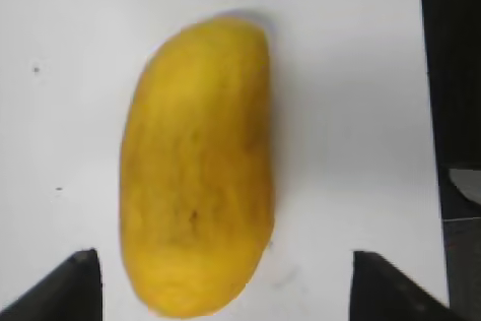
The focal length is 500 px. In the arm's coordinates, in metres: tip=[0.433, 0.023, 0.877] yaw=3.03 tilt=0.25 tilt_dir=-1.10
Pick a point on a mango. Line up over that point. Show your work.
Mango: at (196, 209)
Where the gripper would land: (249, 207)
Offset right in the image: about -0.020 m
Offset up in the image: about 0.001 m
Image right, in the arm's axes = (cos(yaw), sin(yaw)) = (cos(3.03), sin(3.03)) = (-0.994, 0.111)
Image up, in the arm's axes = (-sin(yaw), cos(yaw)) = (-0.111, -0.994)
Move = offset right * image right + offset up * image up = -0.020 * (-0.994, 0.111) + 0.001 * (-0.111, -0.994) = (0.020, -0.003) m
Goal = tip + move = (0.433, 0.023) + (0.020, -0.003) = (0.453, 0.020) m
Distance to move = sqrt(0.020^2 + (-0.003)^2) = 0.02022 m
Lined up to begin with (within 0.02 m)? 0.02022 >= 0.02, so no
